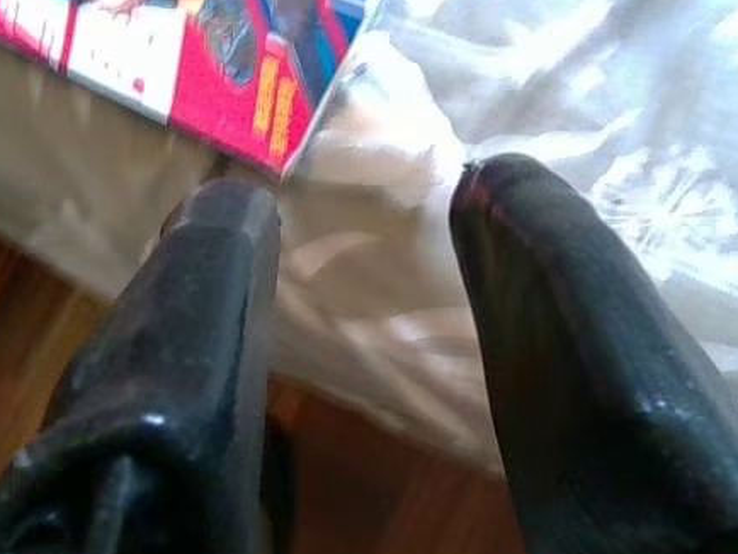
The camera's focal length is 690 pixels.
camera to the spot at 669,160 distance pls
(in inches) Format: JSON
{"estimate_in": 11.1}
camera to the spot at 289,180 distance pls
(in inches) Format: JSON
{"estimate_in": 10.6}
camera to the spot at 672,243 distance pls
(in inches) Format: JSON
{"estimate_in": 11.0}
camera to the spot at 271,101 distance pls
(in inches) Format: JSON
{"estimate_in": 10.5}
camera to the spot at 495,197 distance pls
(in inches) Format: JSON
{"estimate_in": 3.4}
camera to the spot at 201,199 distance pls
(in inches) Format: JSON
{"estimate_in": 3.2}
